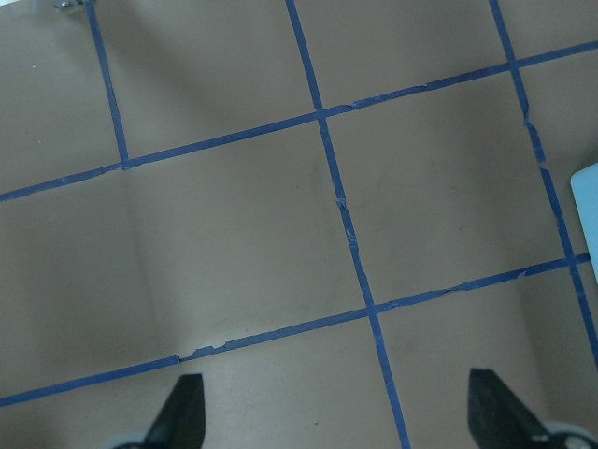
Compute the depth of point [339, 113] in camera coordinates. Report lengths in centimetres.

Roughly 51.4 centimetres from the viewpoint.

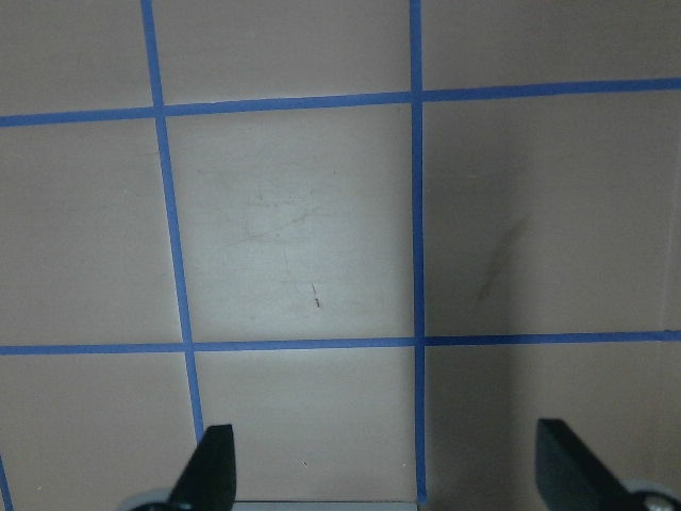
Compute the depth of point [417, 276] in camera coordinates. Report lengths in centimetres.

Roughly 48.4 centimetres from the viewpoint.

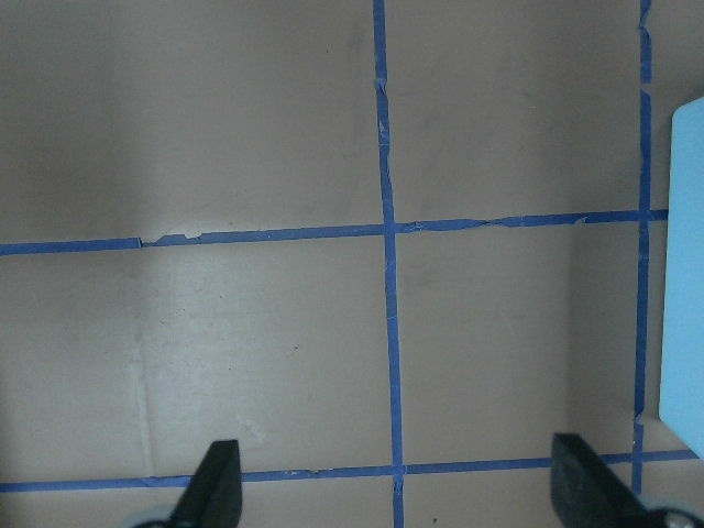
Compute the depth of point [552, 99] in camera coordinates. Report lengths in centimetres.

Roughly 45.8 centimetres from the viewpoint.

